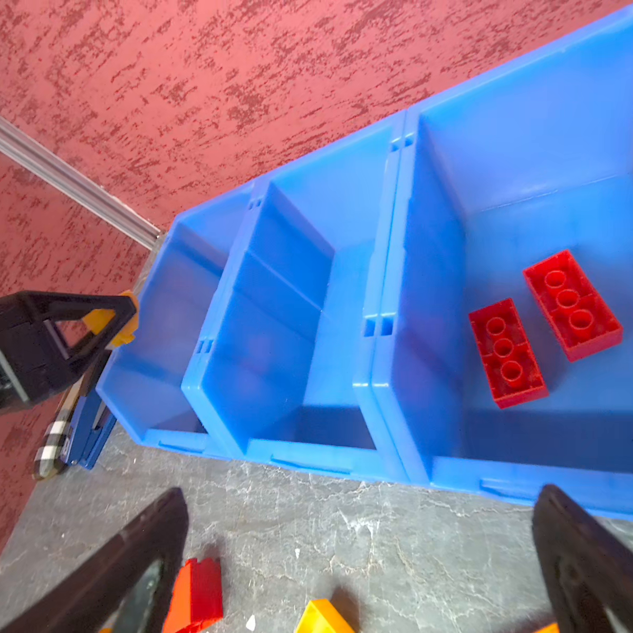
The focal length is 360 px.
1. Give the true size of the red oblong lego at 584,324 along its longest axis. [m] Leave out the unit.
0.07
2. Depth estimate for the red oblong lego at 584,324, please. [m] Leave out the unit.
0.23
